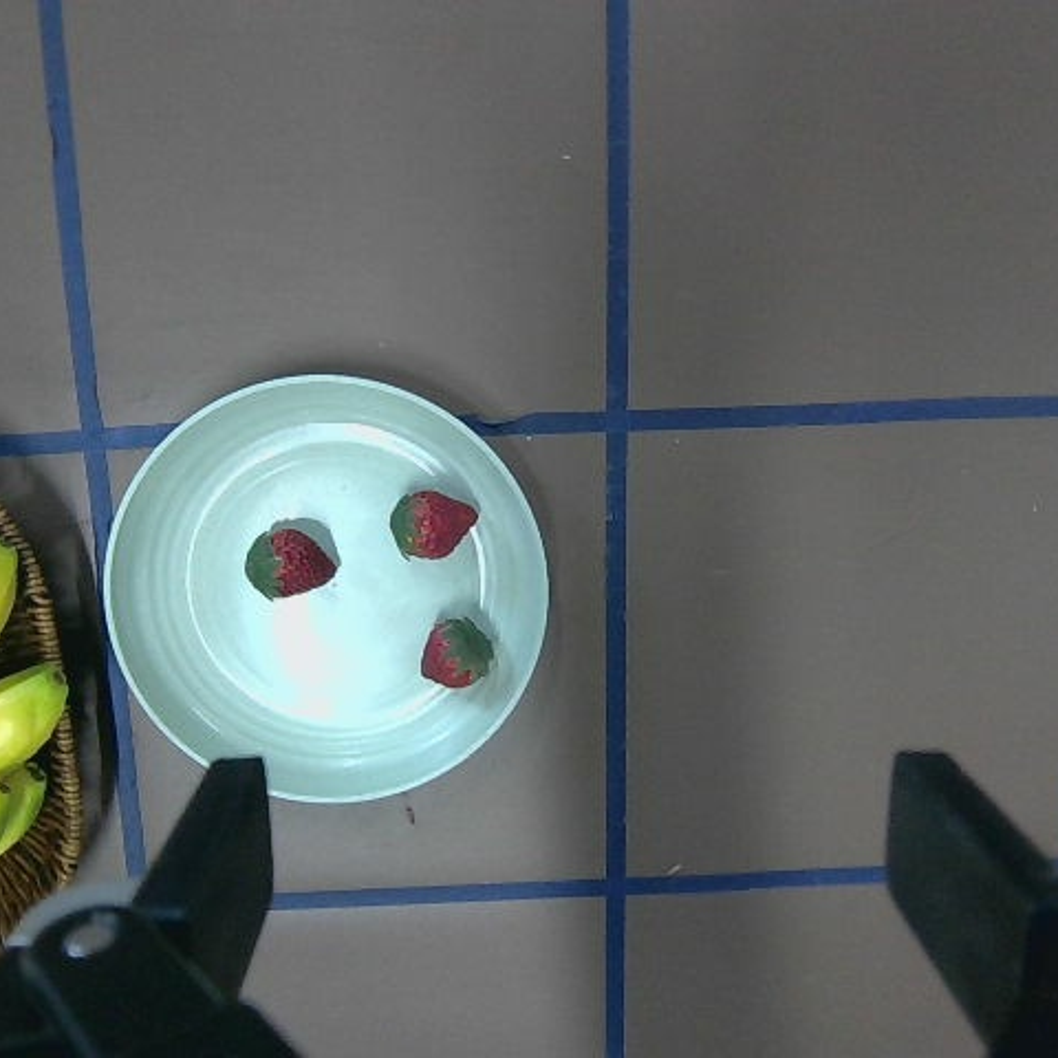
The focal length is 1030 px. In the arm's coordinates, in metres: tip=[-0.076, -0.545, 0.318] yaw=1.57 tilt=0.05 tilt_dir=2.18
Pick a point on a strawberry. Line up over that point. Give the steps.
Strawberry: pixel (433, 523)
Spot straight below the gripper: (515, 495)
Offset right in the picture ~ -0.036 m
Offset up in the picture ~ -0.011 m
Picture right, in the arm's axes = (cos(yaw), sin(yaw)) = (cos(1.57), sin(1.57)) = (0.001, 1.000)
Picture up, in the arm's axes = (-sin(yaw), cos(yaw)) = (-1.000, 0.001)
Move = offset right * picture right + offset up * picture up = -0.036 * (0.001, 1.000) + (-0.011) * (-1.000, 0.001) = (0.011, -0.036) m
Target = tip + move = (-0.076, -0.545) + (0.011, -0.036) = (-0.065, -0.581) m
Distance to move = sqrt(0.011**2 + (-0.036)**2) = 0.038 m
Lined up before moving (within 0.02 m)? 0.038 >= 0.02, so no
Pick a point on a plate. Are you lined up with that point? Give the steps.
Plate: pixel (305, 682)
Spot straight below the gripper: (515, 495)
Offset right in the picture ~ -0.099 m
Offset up in the picture ~ -0.089 m
Picture right, in the arm's axes = (cos(yaw), sin(yaw)) = (cos(1.57), sin(1.57)) = (0.001, 1.000)
Picture up, in the arm's axes = (-sin(yaw), cos(yaw)) = (-1.000, 0.001)
Move = offset right * picture right + offset up * picture up = -0.099 * (0.001, 1.000) + (-0.089) * (-1.000, 0.001) = (0.089, -0.099) m
Target = tip + move = (-0.076, -0.545) + (0.089, -0.099) = (0.013, -0.644) m
Distance to move = sqrt(0.089**2 + (-0.099)**2) = 0.133 m
Lined up (within 0.02 m)? 0.133 >= 0.02, so no
